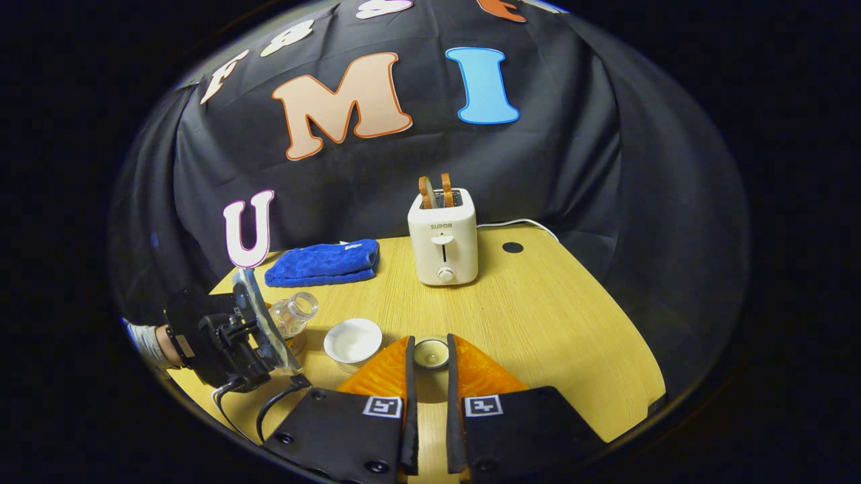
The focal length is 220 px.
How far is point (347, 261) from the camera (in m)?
0.49
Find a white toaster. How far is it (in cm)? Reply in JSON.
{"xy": [444, 236], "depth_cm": 36.3}
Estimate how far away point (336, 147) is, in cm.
50.1
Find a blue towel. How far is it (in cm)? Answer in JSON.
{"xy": [321, 264], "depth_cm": 51.6}
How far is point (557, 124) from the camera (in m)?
0.43
